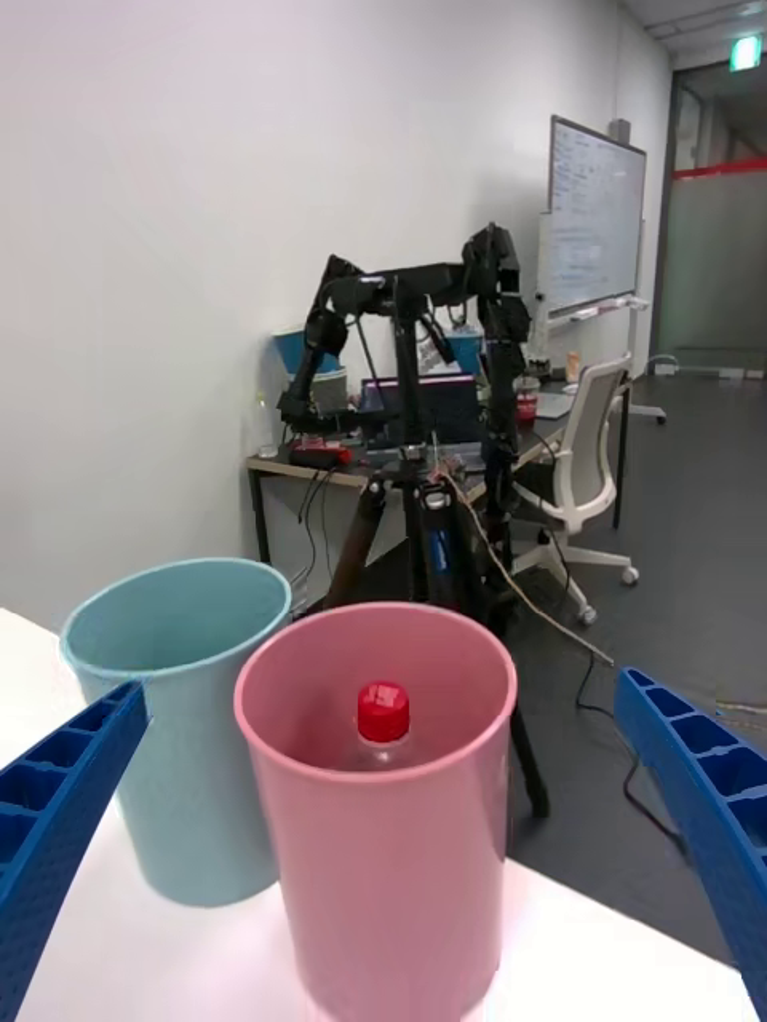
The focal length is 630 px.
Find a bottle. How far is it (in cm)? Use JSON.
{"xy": [382, 714], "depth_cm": 35.4}
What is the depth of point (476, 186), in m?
2.98
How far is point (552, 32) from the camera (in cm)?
339.7
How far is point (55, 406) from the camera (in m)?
1.50
